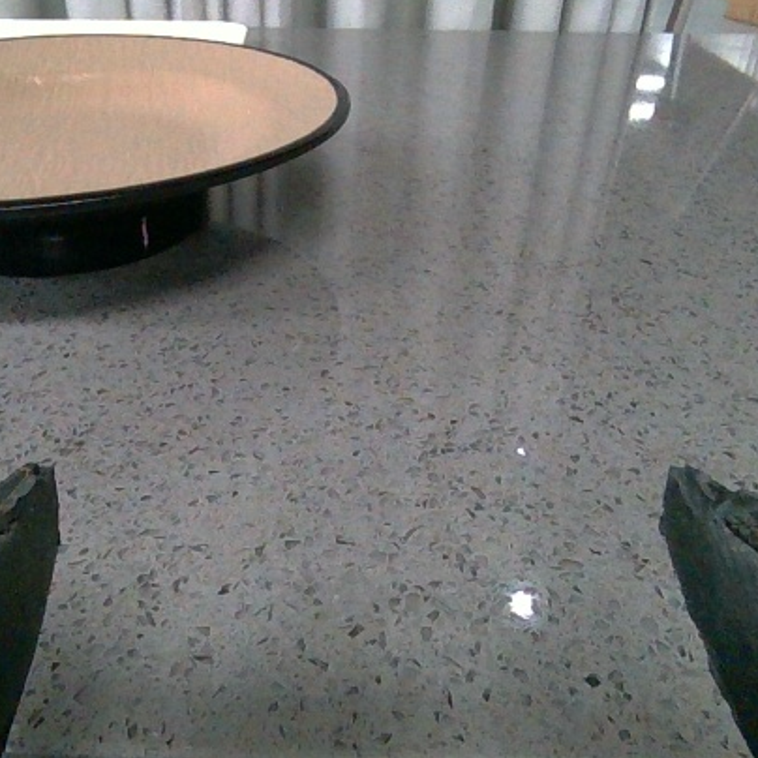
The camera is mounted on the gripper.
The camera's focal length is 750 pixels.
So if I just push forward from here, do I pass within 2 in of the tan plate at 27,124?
No
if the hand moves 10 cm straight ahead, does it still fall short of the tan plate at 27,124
Yes
